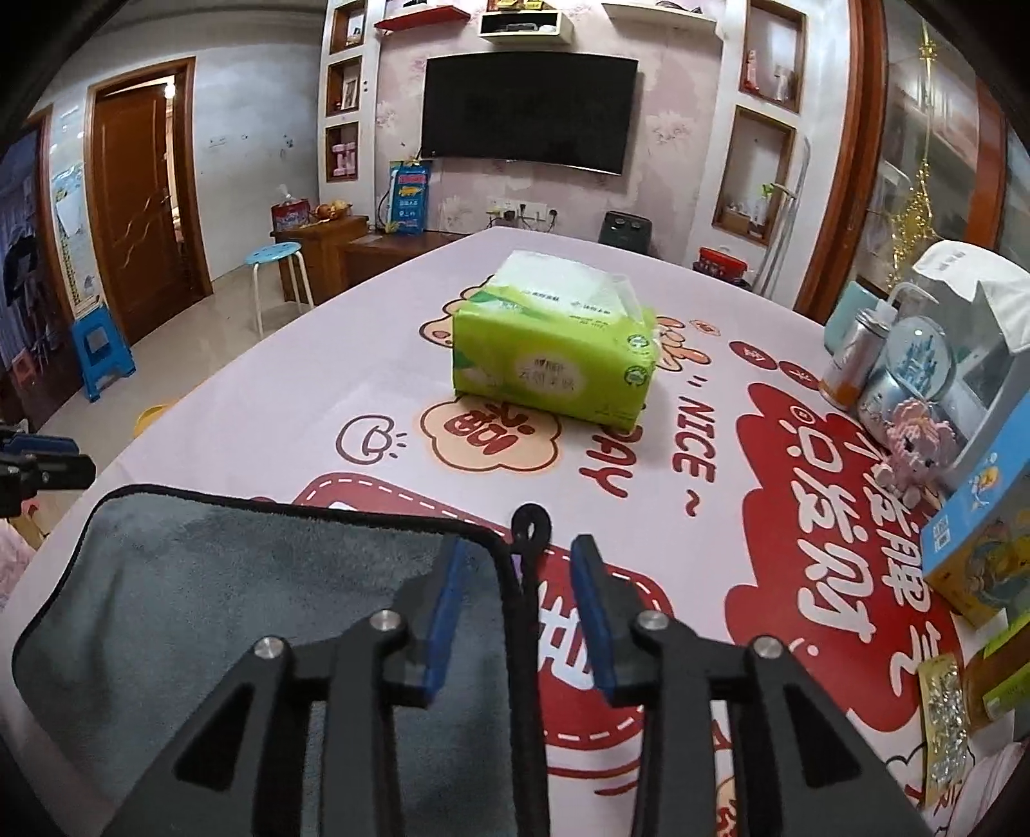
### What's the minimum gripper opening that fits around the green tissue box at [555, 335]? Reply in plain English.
For the green tissue box at [555, 335], the width is 13.2 centimeters.

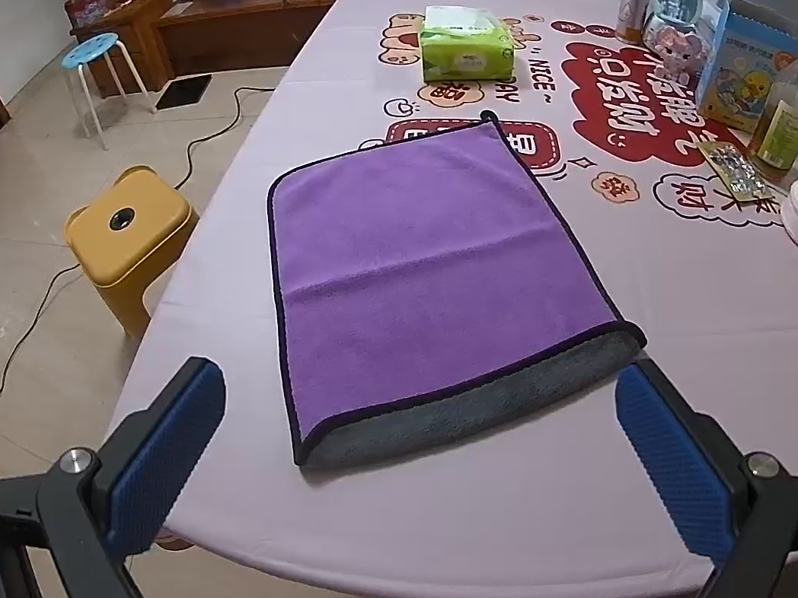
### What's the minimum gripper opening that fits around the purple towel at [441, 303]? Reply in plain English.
For the purple towel at [441, 303], the width is 29.5 centimeters.

